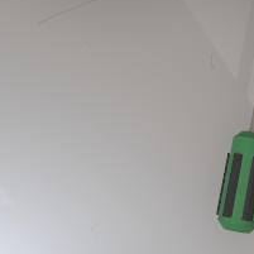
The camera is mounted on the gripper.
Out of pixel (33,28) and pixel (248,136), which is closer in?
Pixel (248,136).
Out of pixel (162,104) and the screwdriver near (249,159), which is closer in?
The screwdriver near (249,159).
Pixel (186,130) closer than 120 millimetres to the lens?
No.
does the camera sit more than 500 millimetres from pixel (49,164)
No.
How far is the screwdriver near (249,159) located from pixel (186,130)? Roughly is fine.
roughly 35 millimetres
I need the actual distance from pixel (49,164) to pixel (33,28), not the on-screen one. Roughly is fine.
That's roughly 62 millimetres.
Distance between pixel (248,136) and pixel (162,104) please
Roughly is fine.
I'd say 44 millimetres.
